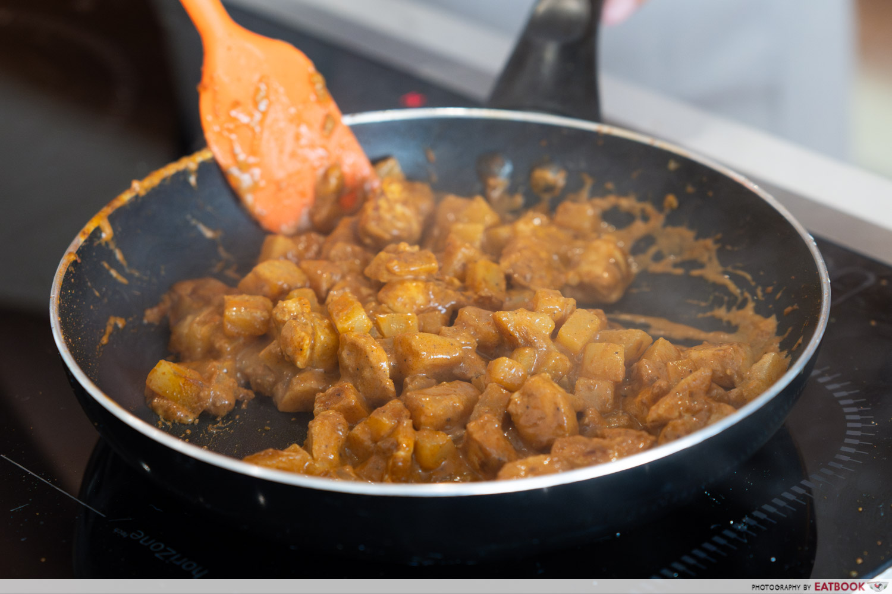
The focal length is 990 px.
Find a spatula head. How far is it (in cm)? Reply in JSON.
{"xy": [276, 129], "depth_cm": 45.7}
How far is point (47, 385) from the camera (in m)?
0.397
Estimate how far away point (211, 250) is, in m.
0.466
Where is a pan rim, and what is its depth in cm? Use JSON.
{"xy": [451, 486], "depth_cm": 28.2}
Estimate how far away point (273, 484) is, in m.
0.290
